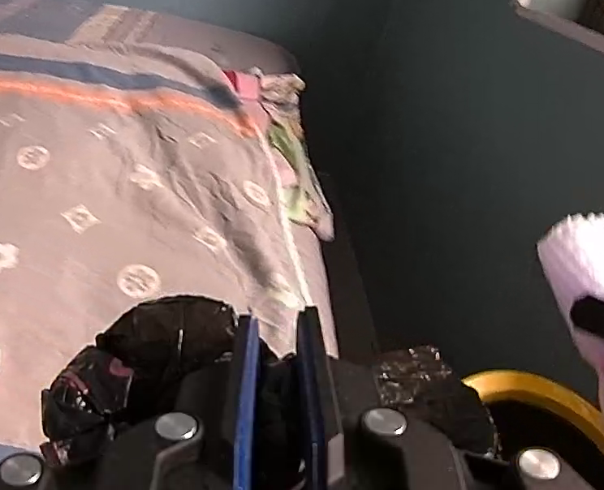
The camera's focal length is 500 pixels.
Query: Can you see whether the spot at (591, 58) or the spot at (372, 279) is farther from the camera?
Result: The spot at (372, 279) is further.
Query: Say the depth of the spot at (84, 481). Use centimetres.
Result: Close to 6.9 centimetres.
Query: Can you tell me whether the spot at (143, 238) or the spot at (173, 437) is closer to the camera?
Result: The spot at (173, 437) is closer to the camera.
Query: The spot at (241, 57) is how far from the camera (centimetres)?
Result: I'd estimate 135.0 centimetres.
